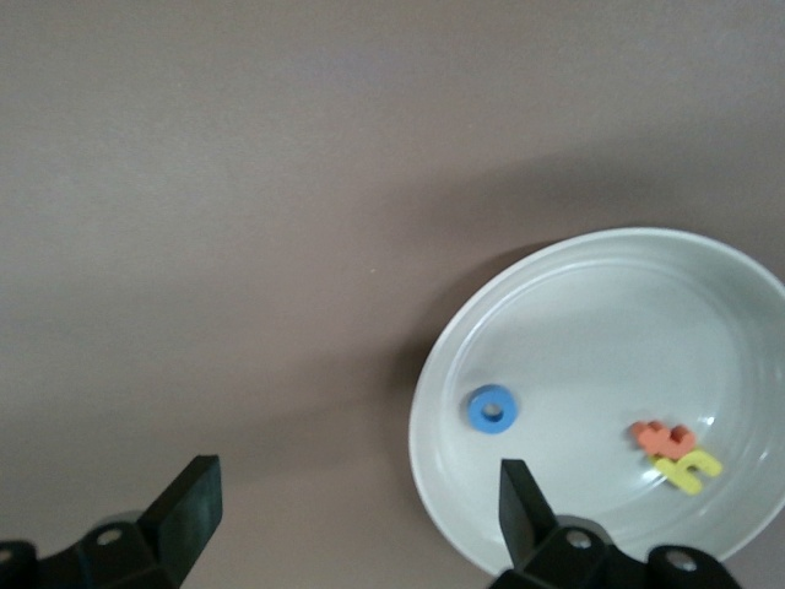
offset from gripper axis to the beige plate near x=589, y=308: right: 4.2 in, up: 1.8 in
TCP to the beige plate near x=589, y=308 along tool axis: 2.9 in
